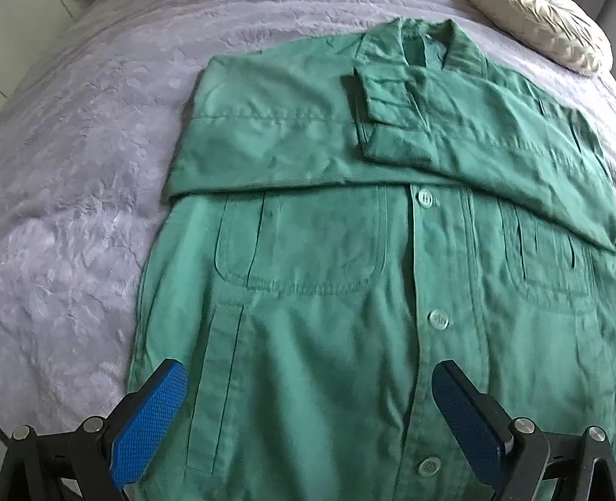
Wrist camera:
[request] What's the length of the vector from the surface at 314,58 to the surface at 468,192?
[reply] They're about 0.239 meters apart.
[request] Can you tell how far the surface at 59,312 is from the camera?
[reply] Roughly 0.237 meters.
[request] Which lies at the greater depth: the surface at 314,58 or the surface at 468,192?
[reply] Probably the surface at 314,58.
[request] distance camera the surface at 259,148
[reply] Its depth is about 0.276 meters.
[request] Which one's nearer, the surface at 492,169 or the surface at 207,458?
[reply] Going with the surface at 207,458.
[request] What's the camera's distance to the surface at 195,121?
[reply] About 0.292 meters.
[request] Determine the distance from the surface at 59,312 to the surface at 195,121.
[reply] It comes to 0.262 meters.
